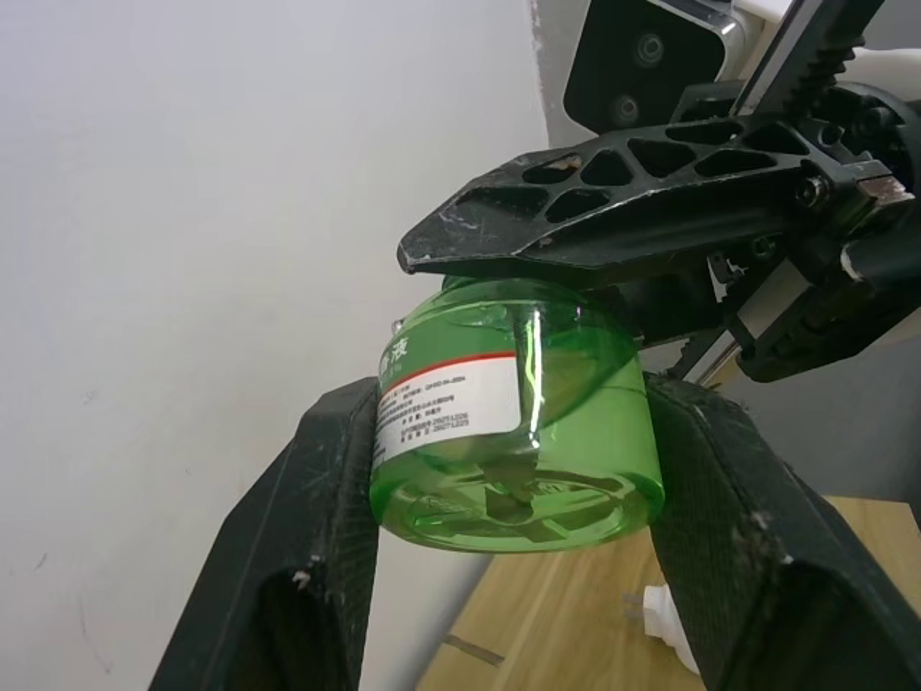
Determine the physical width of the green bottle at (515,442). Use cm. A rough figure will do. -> 4
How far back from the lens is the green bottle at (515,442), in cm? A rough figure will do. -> 7
